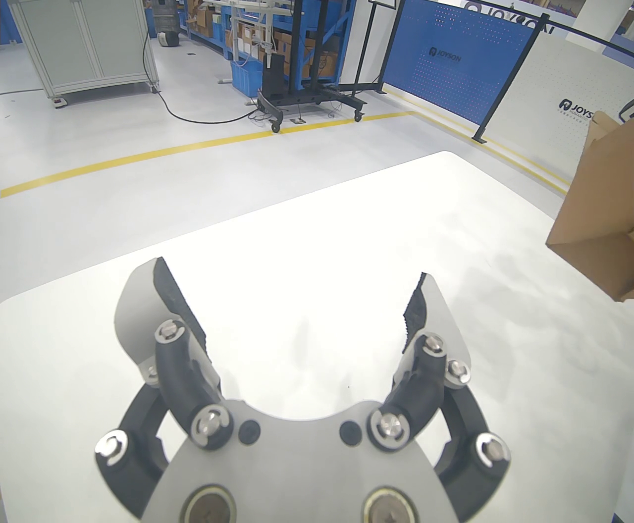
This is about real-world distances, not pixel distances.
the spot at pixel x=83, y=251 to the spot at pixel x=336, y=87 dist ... 290.3 centimeters
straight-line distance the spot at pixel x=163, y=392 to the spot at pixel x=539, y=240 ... 69.2 centimeters
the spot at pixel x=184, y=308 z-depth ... 9.5 centimeters
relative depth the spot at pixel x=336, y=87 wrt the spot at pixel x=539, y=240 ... 216.3 centimeters
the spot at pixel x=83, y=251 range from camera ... 101.2 centimeters
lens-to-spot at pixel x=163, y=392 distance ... 6.9 centimeters
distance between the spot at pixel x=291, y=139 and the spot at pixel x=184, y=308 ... 212.2 centimeters
